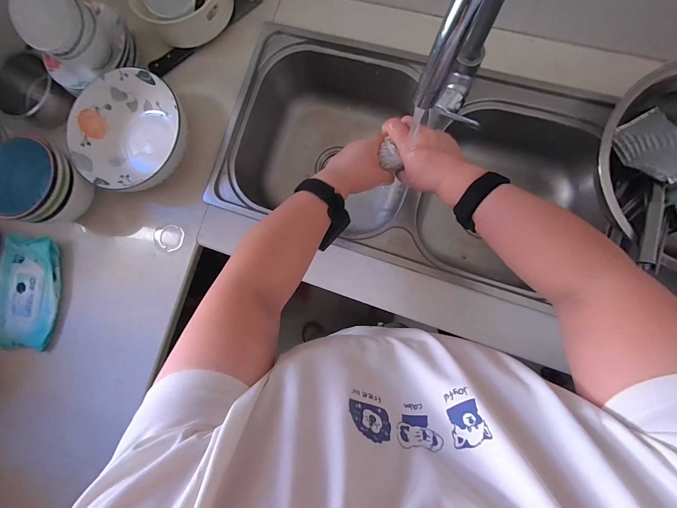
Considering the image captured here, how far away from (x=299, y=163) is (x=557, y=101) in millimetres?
542

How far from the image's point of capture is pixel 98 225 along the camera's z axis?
0.583 meters

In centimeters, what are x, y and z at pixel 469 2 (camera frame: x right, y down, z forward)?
(9.9, -19.0, 21.7)

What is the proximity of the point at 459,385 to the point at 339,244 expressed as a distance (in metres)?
0.360

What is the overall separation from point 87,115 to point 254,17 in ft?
1.280

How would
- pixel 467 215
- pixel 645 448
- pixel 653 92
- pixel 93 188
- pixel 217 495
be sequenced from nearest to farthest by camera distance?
pixel 217 495 → pixel 645 448 → pixel 467 215 → pixel 653 92 → pixel 93 188

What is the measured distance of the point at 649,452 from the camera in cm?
16.3

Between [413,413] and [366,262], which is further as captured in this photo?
[366,262]

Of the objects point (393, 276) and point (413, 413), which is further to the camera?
point (393, 276)

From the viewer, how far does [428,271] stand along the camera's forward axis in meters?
0.530

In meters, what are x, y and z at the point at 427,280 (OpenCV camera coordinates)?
(0.165, 0.049, 0.532)

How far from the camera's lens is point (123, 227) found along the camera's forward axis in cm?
58.2

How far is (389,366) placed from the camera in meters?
0.257

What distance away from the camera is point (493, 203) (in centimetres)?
32.9

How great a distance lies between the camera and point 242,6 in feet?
1.956

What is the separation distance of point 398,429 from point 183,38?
2.447ft

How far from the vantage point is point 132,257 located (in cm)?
59.0

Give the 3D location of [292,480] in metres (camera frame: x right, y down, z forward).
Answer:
(-0.025, 0.122, 0.155)

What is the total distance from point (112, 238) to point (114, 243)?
0.035 ft

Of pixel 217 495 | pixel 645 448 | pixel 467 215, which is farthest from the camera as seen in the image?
pixel 467 215

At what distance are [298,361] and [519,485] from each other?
162 millimetres

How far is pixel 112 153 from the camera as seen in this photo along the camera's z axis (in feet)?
1.969

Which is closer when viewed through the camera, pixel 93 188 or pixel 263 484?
pixel 263 484
